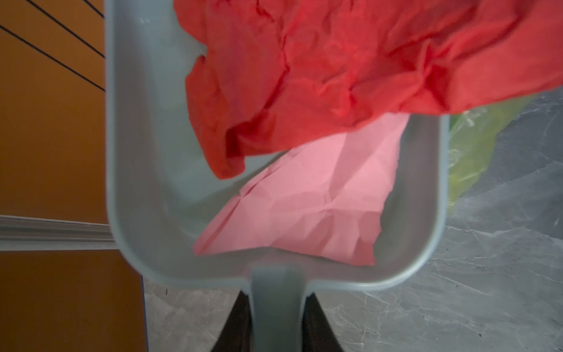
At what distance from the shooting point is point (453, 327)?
11.27 inches

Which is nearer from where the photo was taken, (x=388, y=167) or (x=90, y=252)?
(x=388, y=167)

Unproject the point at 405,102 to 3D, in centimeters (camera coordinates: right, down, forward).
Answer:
(4.7, -2.6, 7.6)

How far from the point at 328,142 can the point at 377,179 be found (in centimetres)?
2.5

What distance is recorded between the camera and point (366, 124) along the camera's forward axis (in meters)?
0.082

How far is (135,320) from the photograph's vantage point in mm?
468

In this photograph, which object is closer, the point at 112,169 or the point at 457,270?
the point at 112,169

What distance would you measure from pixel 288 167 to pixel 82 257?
60.8 centimetres

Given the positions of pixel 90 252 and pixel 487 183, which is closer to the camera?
pixel 487 183

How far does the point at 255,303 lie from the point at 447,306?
0.355 metres

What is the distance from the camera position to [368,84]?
0.081m

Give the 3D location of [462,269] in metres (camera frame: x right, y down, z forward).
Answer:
(0.263, 0.127, 0.300)

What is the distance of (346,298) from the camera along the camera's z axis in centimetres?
33.9

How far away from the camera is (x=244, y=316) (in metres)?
0.077

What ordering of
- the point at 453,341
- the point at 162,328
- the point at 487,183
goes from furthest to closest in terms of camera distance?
the point at 162,328 → the point at 487,183 → the point at 453,341

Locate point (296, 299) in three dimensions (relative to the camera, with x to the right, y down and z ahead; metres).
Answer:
(0.005, 0.042, 0.074)

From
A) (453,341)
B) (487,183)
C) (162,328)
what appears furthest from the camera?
(162,328)

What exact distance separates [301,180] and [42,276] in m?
0.581

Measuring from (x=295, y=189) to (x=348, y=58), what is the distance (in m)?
0.056

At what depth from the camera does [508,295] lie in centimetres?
27.8

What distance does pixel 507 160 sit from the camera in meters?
0.316

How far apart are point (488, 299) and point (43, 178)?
702 millimetres

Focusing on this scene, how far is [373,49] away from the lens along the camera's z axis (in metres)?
0.084
